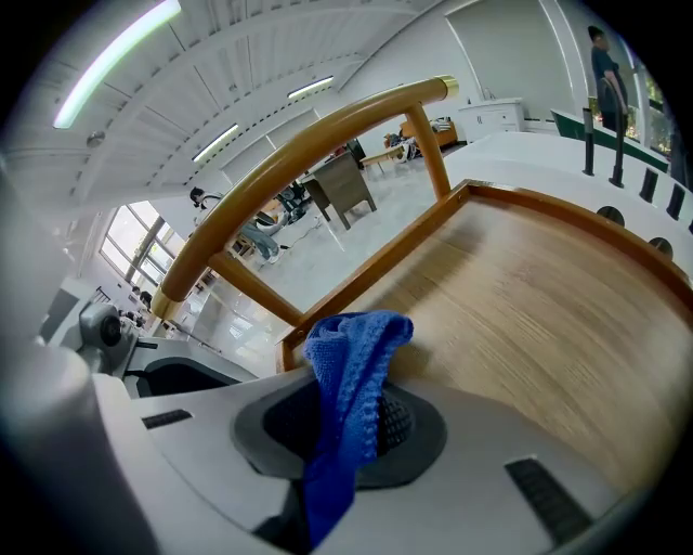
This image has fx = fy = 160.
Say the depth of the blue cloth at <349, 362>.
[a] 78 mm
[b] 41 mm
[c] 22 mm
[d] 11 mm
a
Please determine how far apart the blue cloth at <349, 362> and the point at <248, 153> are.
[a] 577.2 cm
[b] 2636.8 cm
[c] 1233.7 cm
a
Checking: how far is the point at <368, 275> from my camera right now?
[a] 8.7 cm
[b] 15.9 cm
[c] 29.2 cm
b
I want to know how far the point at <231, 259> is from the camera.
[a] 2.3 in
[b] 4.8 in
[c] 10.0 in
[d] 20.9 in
b
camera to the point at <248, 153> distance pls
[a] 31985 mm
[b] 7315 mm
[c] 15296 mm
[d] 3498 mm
d
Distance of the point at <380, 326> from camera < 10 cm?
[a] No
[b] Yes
b
